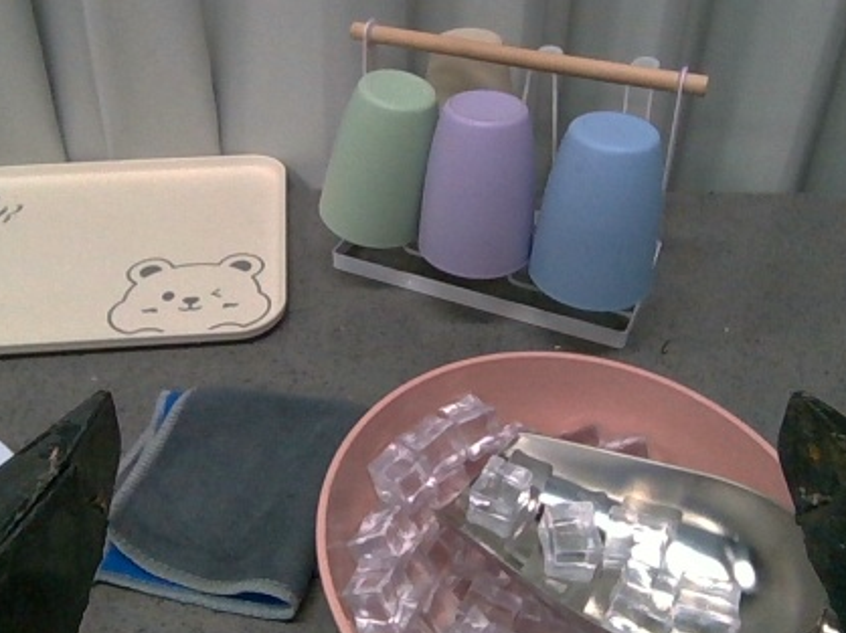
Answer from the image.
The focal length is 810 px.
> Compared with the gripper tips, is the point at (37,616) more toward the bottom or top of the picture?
bottom
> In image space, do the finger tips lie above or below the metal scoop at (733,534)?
above
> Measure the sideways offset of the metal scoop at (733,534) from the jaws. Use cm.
13.2cm to the right
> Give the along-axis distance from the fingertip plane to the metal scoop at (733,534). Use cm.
13.2cm
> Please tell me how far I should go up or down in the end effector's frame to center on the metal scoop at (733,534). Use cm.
18.4cm down
